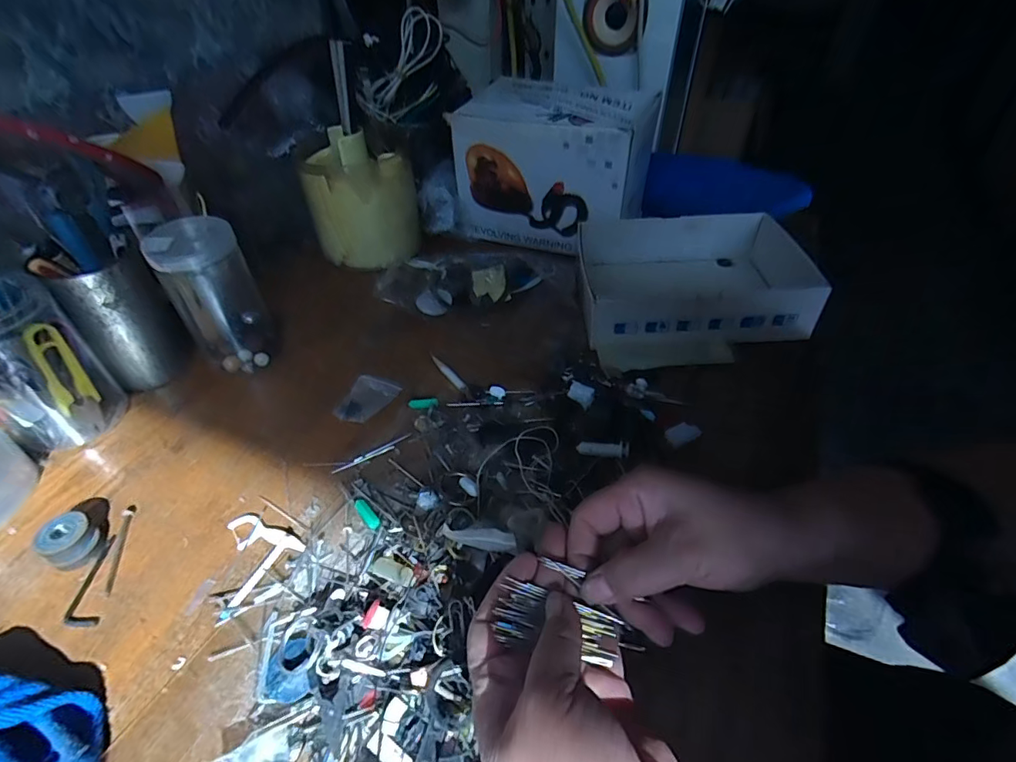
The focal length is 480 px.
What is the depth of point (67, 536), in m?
0.297
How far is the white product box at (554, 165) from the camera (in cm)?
56.4
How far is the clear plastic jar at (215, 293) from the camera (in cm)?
40.7
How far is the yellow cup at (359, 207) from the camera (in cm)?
54.8
